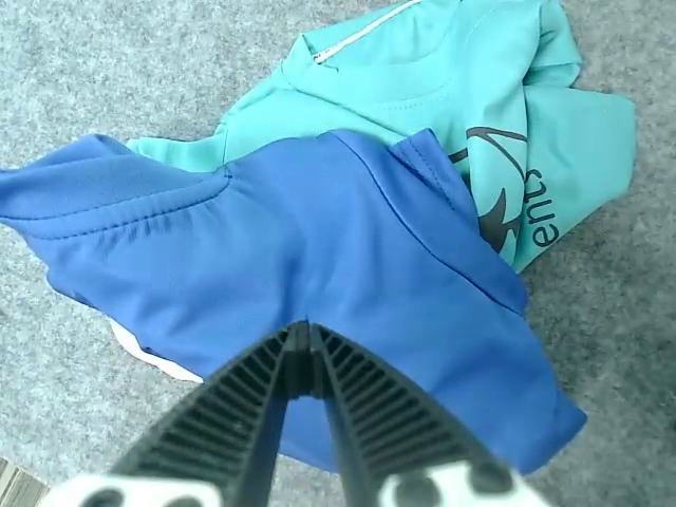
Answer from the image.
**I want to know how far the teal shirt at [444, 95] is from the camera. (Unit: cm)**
24.3 cm

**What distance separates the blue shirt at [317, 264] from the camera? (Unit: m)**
0.199 m

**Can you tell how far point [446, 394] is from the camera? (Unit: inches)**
7.3 in

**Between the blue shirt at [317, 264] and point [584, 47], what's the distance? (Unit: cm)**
20.0 cm

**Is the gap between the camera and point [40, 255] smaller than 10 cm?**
no

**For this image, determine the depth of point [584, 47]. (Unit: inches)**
10.5 in

